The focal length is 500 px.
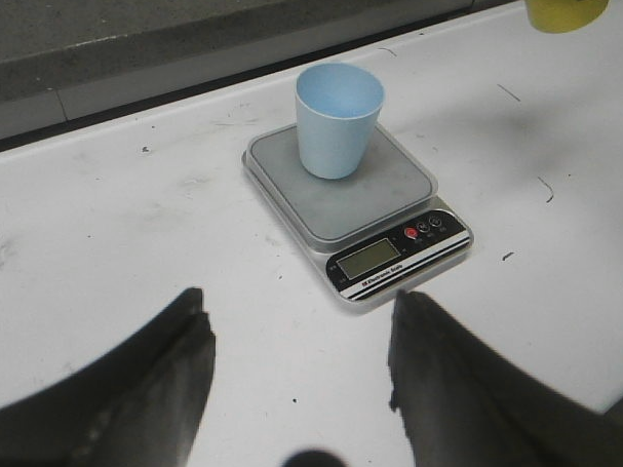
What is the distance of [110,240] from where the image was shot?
0.447 meters

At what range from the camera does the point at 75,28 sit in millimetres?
478

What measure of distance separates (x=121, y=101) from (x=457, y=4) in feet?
1.635

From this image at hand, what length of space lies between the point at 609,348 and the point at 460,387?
40.3cm

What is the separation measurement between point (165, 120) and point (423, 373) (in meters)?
0.507

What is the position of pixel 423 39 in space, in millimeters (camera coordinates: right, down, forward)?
(156, -271, 696)

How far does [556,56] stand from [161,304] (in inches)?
24.34

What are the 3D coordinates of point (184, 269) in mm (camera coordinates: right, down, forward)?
(-109, 31, 434)

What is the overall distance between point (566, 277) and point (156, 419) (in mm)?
453

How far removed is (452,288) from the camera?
0.442 m

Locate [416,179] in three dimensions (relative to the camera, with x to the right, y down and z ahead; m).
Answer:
(0.098, -0.051, 0.472)

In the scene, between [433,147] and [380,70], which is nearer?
[433,147]

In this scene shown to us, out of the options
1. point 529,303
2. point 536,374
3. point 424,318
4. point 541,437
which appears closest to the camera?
point 541,437

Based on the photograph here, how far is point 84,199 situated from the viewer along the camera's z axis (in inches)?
18.61

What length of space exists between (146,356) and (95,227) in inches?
15.91

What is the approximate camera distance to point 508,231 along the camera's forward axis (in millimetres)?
489

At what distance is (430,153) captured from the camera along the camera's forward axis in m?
0.550

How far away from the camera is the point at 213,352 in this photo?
118mm

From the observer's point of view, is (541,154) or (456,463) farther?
(541,154)

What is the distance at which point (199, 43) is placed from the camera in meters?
0.527

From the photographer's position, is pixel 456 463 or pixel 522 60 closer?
pixel 456 463

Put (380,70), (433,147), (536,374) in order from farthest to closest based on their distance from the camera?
(380,70)
(433,147)
(536,374)

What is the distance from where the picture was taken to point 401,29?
0.704 metres
